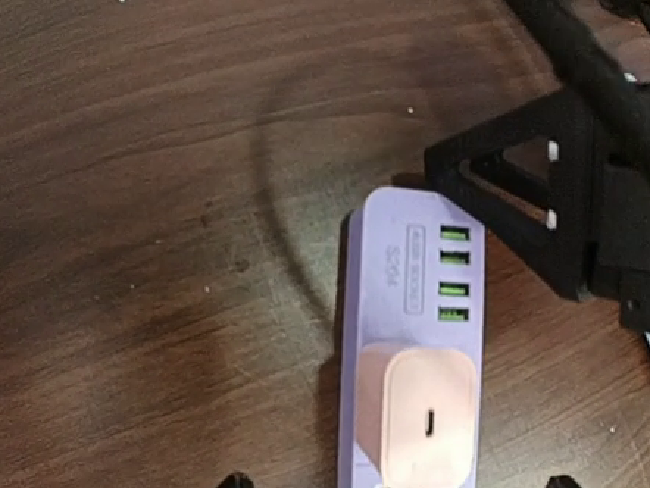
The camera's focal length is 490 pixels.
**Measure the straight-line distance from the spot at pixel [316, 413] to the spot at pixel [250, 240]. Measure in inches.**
Somewhere around 3 in.

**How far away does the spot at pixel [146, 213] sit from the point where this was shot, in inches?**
Roughly 8 in from the viewpoint.

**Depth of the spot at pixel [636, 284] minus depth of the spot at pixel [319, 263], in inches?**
-4 in.

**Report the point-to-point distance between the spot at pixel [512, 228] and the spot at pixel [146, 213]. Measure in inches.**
6 in

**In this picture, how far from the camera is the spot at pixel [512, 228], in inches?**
Roughly 6 in.

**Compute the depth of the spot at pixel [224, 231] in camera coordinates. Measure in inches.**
Maybe 8 in.

